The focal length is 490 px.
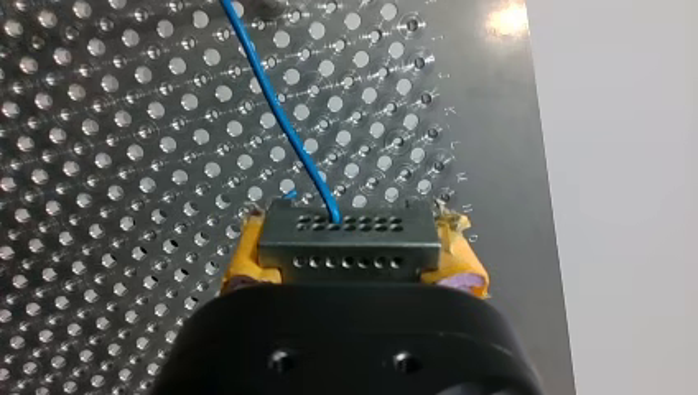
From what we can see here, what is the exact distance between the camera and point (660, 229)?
317 millimetres

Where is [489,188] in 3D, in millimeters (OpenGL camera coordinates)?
(85, 9, -296)

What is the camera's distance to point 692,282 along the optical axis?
0.328 metres

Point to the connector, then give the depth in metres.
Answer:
(346, 239), 0.119 metres

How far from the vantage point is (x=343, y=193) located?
0.298m

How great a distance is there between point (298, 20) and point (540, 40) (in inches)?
5.41

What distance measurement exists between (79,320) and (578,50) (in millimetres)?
350

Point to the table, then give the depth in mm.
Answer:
(124,204), 300 mm

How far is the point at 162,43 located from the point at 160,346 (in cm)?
19.2

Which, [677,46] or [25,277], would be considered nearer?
[677,46]

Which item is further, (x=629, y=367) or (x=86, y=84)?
(x=629, y=367)

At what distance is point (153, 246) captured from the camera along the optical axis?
0.307 metres

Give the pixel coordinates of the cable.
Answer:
[283, 116]

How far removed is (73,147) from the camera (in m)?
0.290

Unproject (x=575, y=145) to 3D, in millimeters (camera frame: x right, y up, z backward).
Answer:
(138, 35, -300)

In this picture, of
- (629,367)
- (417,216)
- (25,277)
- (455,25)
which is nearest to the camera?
(417,216)

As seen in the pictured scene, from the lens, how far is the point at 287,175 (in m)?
0.294

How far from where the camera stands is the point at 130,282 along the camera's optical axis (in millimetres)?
315

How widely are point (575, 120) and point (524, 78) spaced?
46 millimetres

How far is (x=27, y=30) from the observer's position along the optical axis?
0.888 ft
